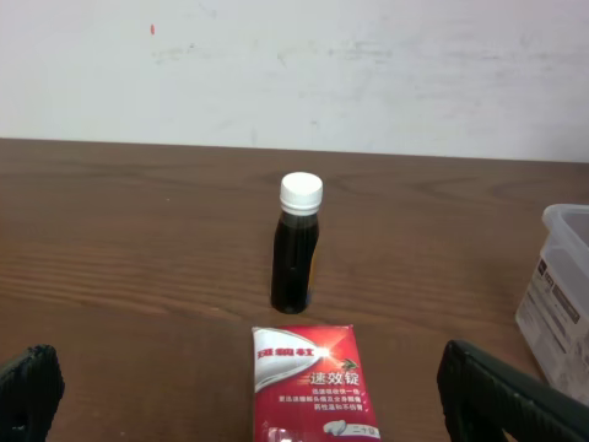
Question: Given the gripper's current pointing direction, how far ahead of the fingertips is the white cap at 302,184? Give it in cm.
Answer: ~19.3 centimetres.

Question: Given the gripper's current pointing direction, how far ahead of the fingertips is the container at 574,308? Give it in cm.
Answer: ~12.0 centimetres.

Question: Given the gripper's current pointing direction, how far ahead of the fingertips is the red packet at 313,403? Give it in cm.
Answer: ~8.6 centimetres.

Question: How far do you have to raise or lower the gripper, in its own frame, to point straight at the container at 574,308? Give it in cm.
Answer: Down by 7.9 centimetres.

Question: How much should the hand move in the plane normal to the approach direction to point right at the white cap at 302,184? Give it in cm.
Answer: Right by 4.3 centimetres, then down by 2.8 centimetres.

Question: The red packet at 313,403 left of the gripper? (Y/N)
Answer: N.

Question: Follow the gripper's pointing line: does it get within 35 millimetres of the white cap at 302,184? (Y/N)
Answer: N.

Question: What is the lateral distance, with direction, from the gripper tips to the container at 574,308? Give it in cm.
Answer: Right by 20.1 centimetres.

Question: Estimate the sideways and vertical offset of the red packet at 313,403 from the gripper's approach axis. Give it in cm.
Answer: Right by 4.1 centimetres, then down by 11.8 centimetres.

